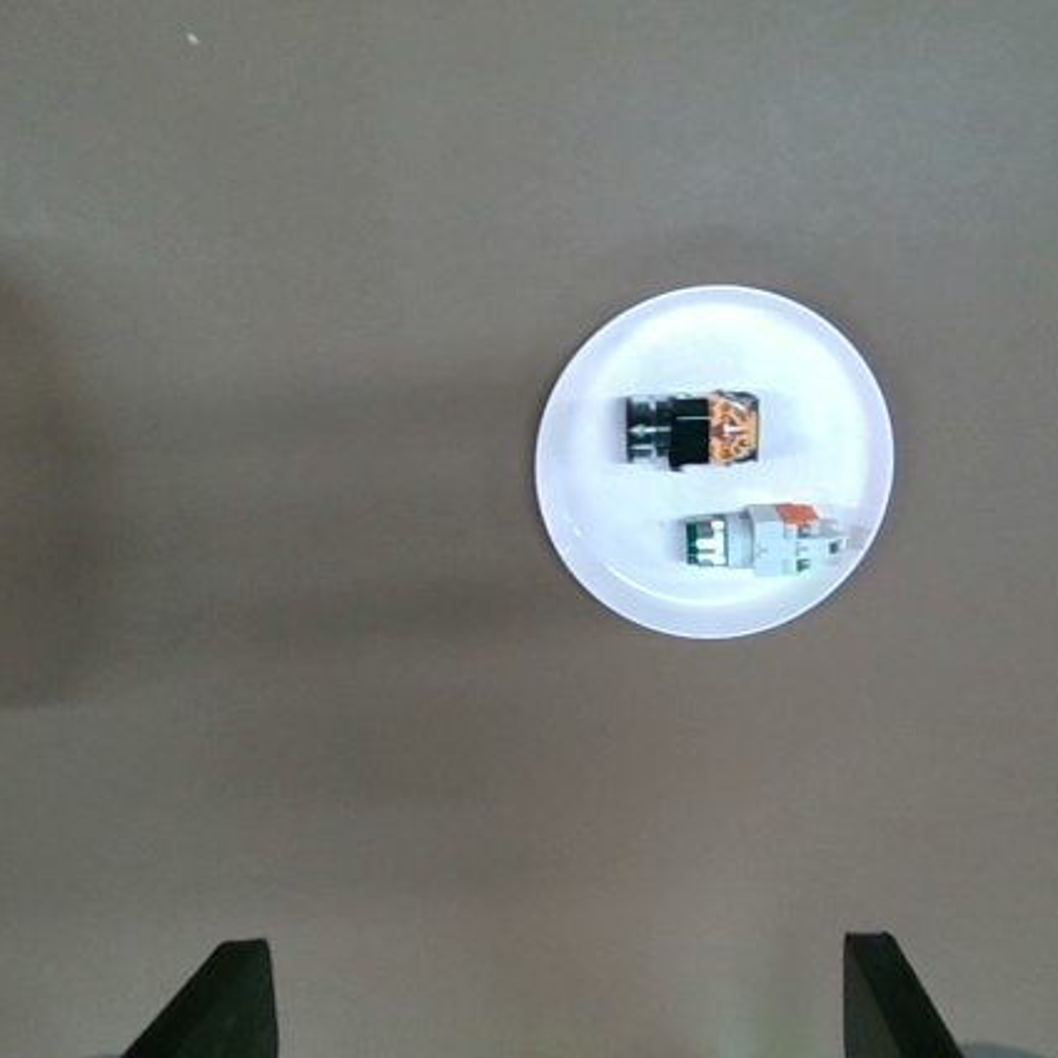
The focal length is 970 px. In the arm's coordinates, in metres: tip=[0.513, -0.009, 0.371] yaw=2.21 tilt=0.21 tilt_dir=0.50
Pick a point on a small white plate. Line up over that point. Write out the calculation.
Small white plate: pixel (612, 512)
Going straight down, the gripper lands at: (614, 488)
Error right in the image ≈ -0.002 m
Error up in the image ≈ -0.014 m
Image right, in the arm's axes = (cos(yaw), sin(yaw)) = (cos(2.21), sin(2.21)) = (-0.597, 0.803)
Image up, in the arm's axes = (-sin(yaw), cos(yaw)) = (-0.803, -0.597)
Move = error right * image right + error up * image up = -0.002 * (-0.597, 0.803) + (-0.014) * (-0.803, -0.597) = (0.012, 0.007) m
Target = tip + move = (0.513, -0.009) + (0.012, 0.007) = (0.525, -0.002) m
Length of the move = sqrt(0.012^2 + 0.007^2) = 0.014 m
Lined up already (within 0.02 m)? 0.014 < 0.02, so yes
